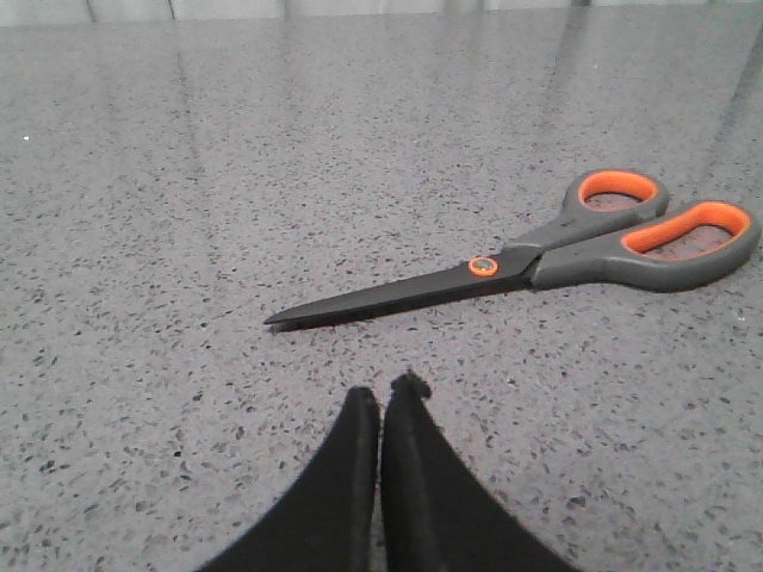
1. Quick one: depth of the whole scissors located at <523, 259>?
A. 8 cm
B. 22 cm
C. 38 cm
D. 13 cm
B.
2. How far to the left or right of where the gripper is pointing is the whole scissors located at <523, 259>?
A. right 6 cm
B. left 6 cm
A.
